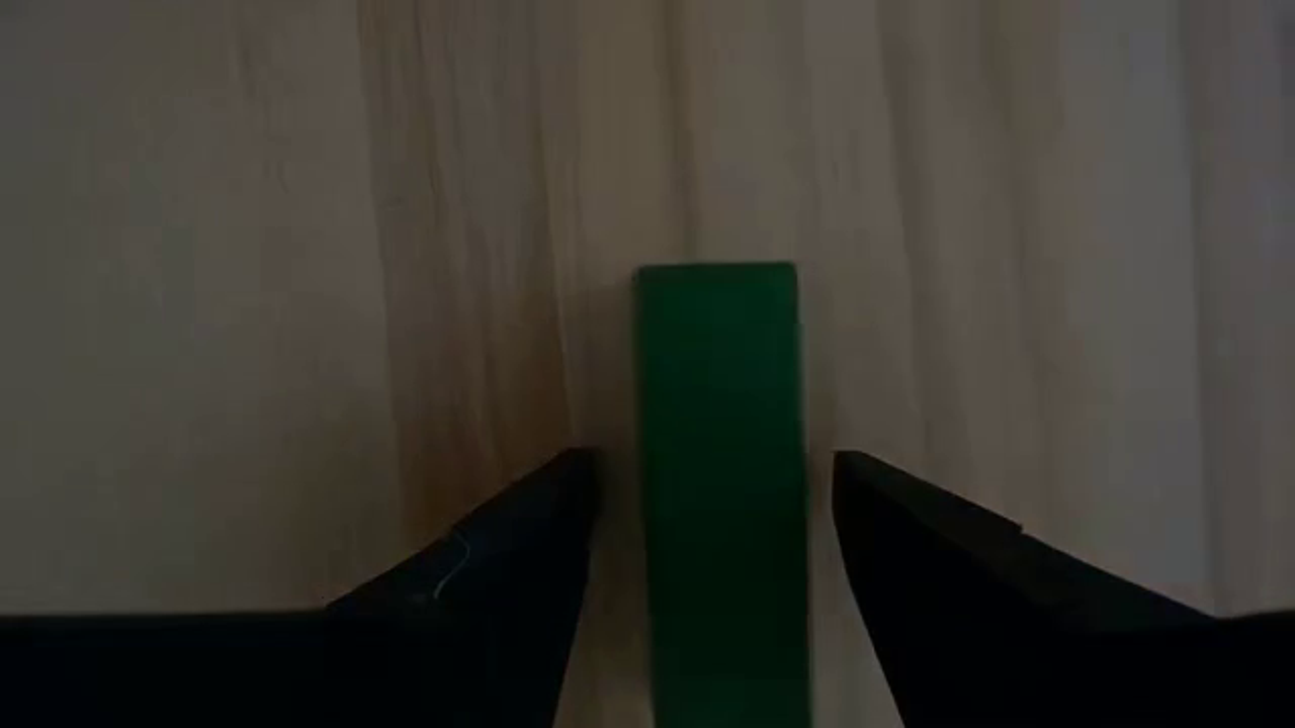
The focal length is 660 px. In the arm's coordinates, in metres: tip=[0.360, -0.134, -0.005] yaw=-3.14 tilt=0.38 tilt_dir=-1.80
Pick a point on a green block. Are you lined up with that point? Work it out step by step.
Green block: pixel (717, 486)
Where the gripper would land: (716, 478)
Offset right in the picture: about -0.003 m
Offset up in the picture: about 0.001 m
Picture right, in the arm's axes = (cos(yaw), sin(yaw)) = (cos(-3.14), sin(-3.14)) = (-1.000, -0.002)
Picture up, in the arm's axes = (-sin(yaw), cos(yaw)) = (0.002, -1.000)
Move = offset right * picture right + offset up * picture up = -0.003 * (-1.000, -0.002) + 0.001 * (0.002, -1.000) = (0.003, -0.001) m
Target = tip + move = (0.360, -0.134) + (0.003, -0.001) = (0.363, -0.135) m
Distance to move = sqrt(0.003^2 + (-0.001)^2) = 0.003 m
Lined up (within 0.02 m)? 0.003 < 0.02, so yes
